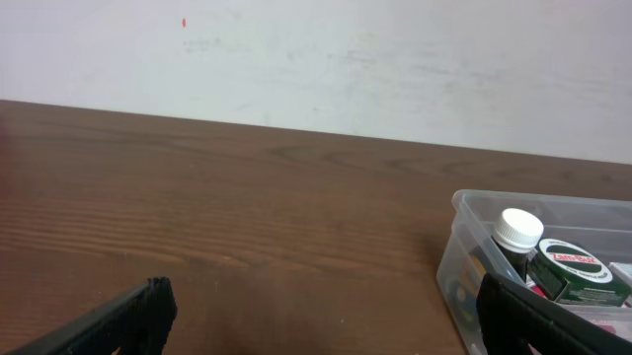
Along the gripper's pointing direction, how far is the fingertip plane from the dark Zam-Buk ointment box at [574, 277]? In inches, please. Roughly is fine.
5 inches or so.
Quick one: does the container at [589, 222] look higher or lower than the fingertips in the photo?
In the photo, the container at [589, 222] appears higher than the fingertips.
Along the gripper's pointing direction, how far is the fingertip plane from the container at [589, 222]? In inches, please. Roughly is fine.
8 inches or so.
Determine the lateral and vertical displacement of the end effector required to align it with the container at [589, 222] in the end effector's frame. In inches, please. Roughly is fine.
You'd move 11 inches right and 4 inches down.
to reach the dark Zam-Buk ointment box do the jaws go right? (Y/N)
Y
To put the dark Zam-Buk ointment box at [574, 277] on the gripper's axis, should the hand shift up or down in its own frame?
Shift down.
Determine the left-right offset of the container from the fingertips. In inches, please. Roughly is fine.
That's 11 inches right.
